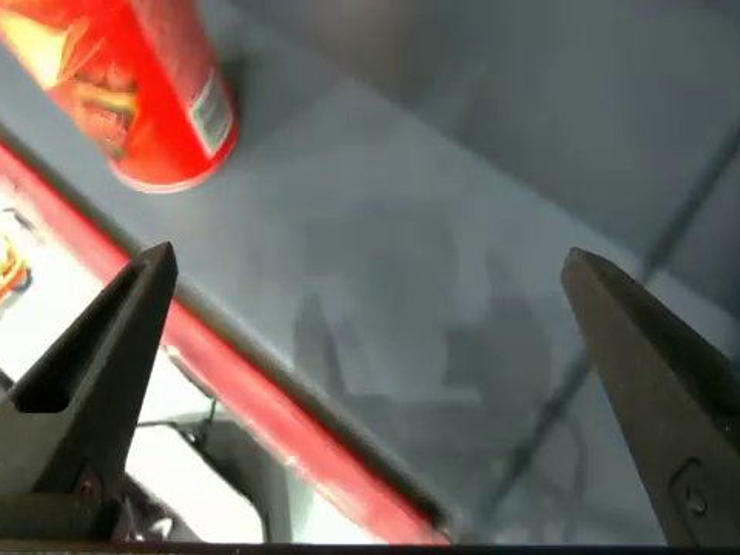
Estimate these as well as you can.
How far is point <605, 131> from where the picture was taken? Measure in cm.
26.0 centimeters

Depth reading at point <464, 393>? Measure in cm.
21.0 centimeters

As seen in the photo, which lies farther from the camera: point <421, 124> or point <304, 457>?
Point <421, 124>

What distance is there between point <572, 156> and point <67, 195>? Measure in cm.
25.0 centimeters

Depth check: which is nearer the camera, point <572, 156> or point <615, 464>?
Point <615, 464>

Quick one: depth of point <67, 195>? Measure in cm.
23.4 centimeters

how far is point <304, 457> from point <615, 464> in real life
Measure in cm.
12.5 centimeters

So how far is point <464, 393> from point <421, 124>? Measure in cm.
13.5 centimeters

